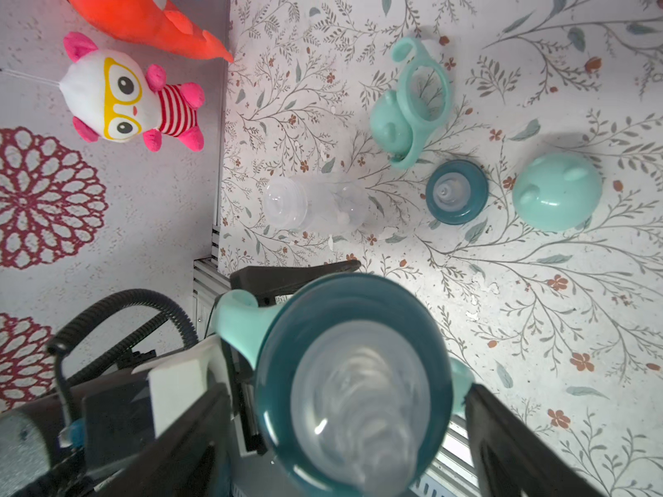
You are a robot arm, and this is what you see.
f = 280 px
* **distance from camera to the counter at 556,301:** 26.6 cm
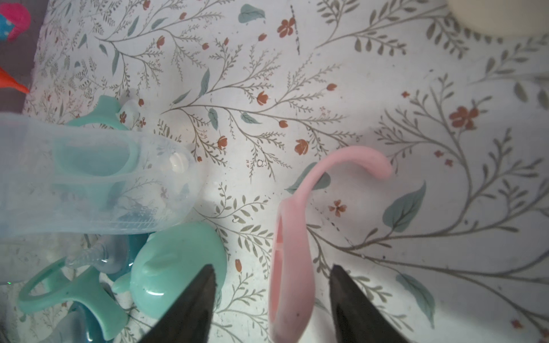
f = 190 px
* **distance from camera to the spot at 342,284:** 8.5 cm
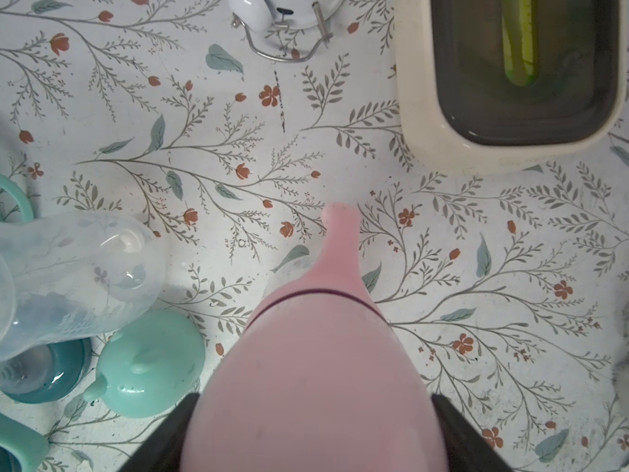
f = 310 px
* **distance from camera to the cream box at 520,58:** 18.8 cm
